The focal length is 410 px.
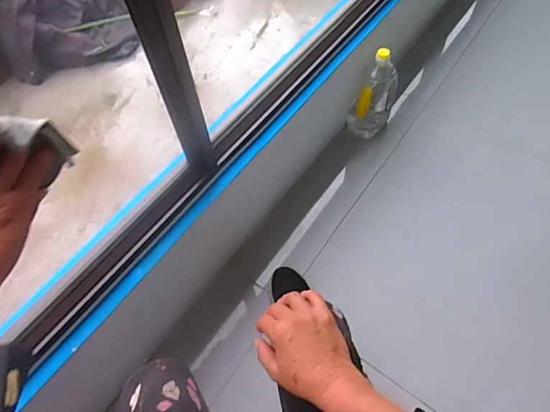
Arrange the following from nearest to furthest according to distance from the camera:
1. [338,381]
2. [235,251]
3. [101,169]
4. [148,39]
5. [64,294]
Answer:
[338,381] < [148,39] < [64,294] < [235,251] < [101,169]

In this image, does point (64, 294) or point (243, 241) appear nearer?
point (64, 294)

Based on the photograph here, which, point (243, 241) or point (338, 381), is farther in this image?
point (243, 241)

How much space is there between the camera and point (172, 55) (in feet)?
1.811

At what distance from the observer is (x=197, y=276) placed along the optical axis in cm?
103.5

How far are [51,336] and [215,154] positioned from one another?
40.4cm

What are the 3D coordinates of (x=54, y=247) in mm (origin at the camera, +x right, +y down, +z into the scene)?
(-632, 118, 1206)

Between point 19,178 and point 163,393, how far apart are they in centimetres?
35.8

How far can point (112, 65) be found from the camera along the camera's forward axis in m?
1.543

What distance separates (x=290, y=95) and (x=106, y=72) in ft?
3.132

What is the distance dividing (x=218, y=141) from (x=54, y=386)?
0.602 metres

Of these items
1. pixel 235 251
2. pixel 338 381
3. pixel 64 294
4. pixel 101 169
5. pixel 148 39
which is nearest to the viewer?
pixel 338 381

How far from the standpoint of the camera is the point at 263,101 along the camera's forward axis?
868 mm

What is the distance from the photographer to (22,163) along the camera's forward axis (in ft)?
1.468

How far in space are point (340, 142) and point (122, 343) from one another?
0.815 m

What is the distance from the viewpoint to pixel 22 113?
1.488 metres

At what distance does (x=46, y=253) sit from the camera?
3.934 ft

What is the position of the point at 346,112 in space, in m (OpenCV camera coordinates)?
(0.221, -0.288, 1.227)

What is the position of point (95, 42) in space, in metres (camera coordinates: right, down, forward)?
(-0.689, -0.631, 1.578)

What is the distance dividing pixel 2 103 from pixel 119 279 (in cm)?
120.2

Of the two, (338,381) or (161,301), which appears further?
(161,301)

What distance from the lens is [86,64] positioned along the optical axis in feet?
5.172

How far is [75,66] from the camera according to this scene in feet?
5.119
